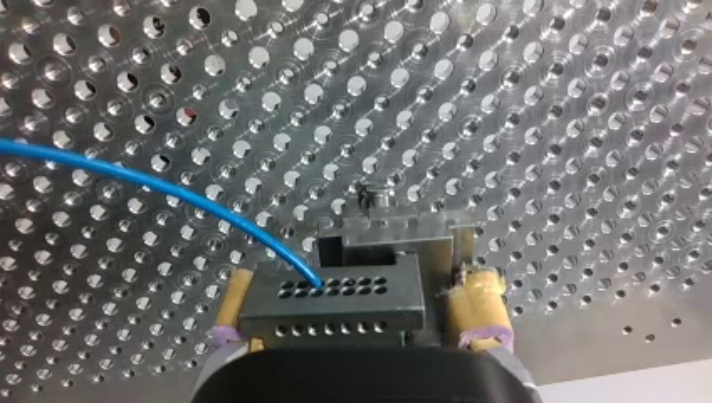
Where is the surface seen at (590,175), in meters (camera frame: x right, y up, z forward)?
(0.118, 0.020, 0.258)

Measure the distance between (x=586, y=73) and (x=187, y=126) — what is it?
18.6cm

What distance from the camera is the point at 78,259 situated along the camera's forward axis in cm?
27.0

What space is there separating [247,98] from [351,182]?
6.4 cm

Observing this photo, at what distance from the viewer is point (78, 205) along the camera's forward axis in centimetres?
25.4

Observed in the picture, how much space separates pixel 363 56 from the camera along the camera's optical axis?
0.224 meters

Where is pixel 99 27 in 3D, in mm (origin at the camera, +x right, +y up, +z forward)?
(-109, 79, 214)

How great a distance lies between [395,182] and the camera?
0.836 ft

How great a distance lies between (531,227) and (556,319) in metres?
0.070

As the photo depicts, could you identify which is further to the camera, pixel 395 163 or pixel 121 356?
pixel 121 356

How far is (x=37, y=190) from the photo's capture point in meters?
0.249

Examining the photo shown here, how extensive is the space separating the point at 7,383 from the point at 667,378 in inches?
16.51

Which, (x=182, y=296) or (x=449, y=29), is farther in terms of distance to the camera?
(x=182, y=296)

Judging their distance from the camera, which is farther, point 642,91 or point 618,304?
point 618,304

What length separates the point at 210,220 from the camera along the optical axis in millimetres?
262

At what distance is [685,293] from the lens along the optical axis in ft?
0.979

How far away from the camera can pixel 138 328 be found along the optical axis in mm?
295

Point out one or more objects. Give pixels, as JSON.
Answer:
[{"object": "blue cable", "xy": [168, 190]}, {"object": "connector", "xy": [331, 308]}, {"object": "holder", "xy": [390, 240]}]
